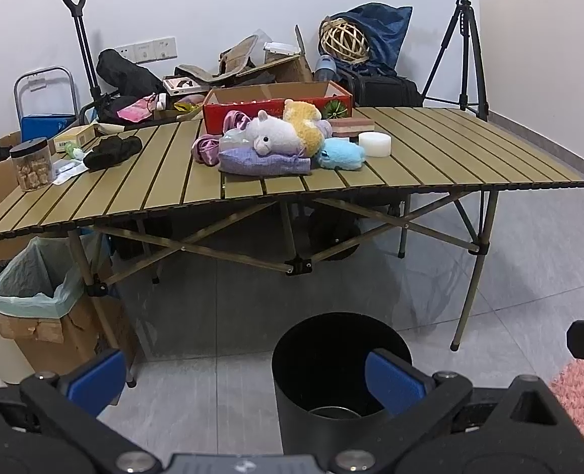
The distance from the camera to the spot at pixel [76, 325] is 64cm.
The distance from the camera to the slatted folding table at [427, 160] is 66cm.
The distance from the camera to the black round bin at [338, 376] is 72cm.
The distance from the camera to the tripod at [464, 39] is 126cm.
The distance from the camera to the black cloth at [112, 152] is 69cm.
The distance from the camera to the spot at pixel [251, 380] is 85cm.
